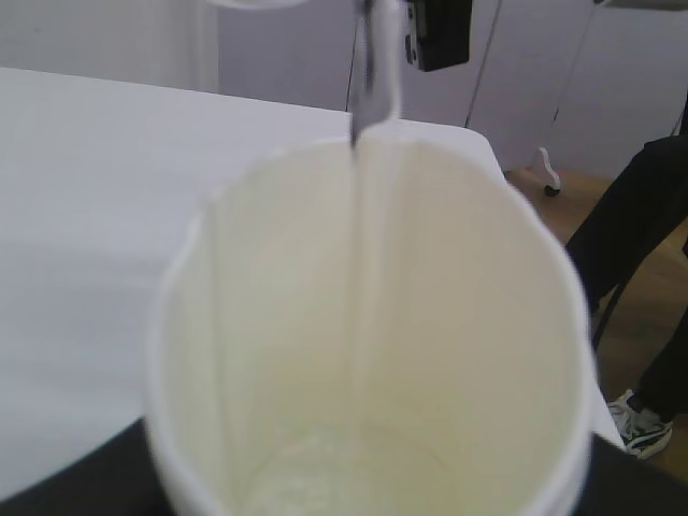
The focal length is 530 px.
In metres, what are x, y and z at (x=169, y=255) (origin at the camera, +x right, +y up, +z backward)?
(-0.098, -0.008, -0.296)

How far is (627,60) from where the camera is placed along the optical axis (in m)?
1.58

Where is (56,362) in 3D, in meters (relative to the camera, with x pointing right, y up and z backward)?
(-0.123, -0.052, -0.228)

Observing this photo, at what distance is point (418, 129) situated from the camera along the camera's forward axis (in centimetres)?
48.7

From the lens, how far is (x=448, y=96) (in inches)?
60.76

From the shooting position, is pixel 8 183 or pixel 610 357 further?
pixel 610 357

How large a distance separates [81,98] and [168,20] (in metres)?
0.73

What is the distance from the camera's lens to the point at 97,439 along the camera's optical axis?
20.1cm

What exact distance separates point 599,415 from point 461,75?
1.41 m

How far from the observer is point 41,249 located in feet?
0.94

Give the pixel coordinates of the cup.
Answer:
(461,321)

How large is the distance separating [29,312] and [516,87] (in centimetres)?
157.2

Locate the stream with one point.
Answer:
(360,182)

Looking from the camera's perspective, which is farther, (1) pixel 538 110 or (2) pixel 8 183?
(1) pixel 538 110

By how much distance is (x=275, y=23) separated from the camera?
4.440ft

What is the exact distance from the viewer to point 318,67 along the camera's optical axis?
4.673ft

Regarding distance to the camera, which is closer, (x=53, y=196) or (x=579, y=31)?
(x=53, y=196)

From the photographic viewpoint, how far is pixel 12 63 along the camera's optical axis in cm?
66.4

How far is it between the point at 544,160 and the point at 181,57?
46.14 inches
